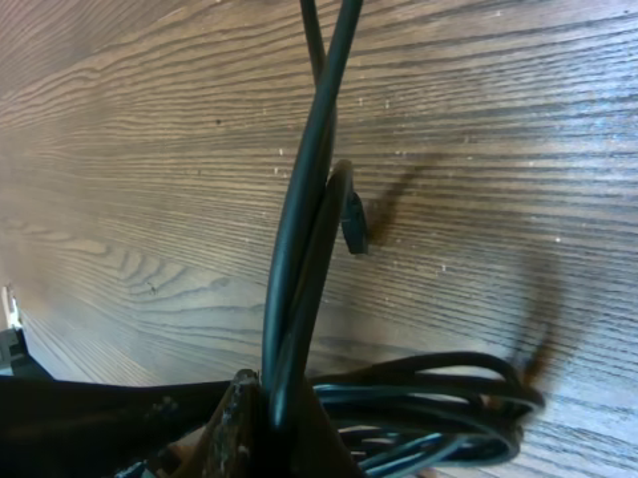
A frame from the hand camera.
please estimate depth for the spot at pixel column 230, row 79
Measure in centimetres. Roughly is fine.
Depth: 23 centimeters.
Which object, the spot at pixel column 558, row 333 or the spot at pixel column 309, row 300, has more distance to the camera?
The spot at pixel column 558, row 333, by depth.
Depth estimate for the spot at pixel column 231, row 59, please. Measure in centimetres. Roughly is fine.
23 centimeters from the camera.
In this picture, how far from the camera is the spot at pixel column 403, row 421? Measure in centimetres. Roughly is fine.
Looks like 14 centimeters.
